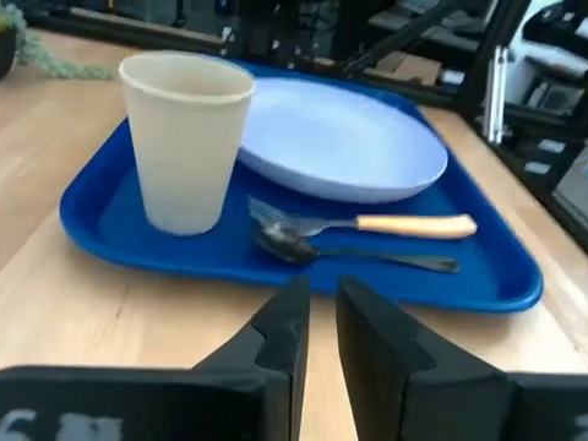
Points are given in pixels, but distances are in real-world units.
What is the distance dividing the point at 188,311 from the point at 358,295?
17.1cm

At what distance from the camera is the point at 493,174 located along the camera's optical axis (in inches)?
19.58

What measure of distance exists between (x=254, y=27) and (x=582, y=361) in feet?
1.917

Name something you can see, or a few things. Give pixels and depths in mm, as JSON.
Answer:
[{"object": "dark spoon", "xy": [380, 256], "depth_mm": 314}]

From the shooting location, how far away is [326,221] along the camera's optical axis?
330mm

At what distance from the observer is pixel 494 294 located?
12.09 inches

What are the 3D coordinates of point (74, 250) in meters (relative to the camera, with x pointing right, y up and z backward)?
(-0.146, -0.020, -0.257)

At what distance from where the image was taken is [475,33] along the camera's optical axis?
2.989 ft

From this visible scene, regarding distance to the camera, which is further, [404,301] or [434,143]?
[434,143]

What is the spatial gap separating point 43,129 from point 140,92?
211mm

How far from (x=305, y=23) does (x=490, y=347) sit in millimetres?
547

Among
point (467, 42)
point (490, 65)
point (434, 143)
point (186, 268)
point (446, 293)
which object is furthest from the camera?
point (467, 42)

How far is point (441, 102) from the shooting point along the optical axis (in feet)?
2.180

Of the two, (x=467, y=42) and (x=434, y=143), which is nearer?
(x=434, y=143)

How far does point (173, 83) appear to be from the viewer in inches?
10.60

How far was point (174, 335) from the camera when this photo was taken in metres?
0.223

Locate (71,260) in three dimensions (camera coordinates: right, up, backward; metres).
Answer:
(-0.143, -0.026, -0.250)

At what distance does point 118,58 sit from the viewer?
570mm
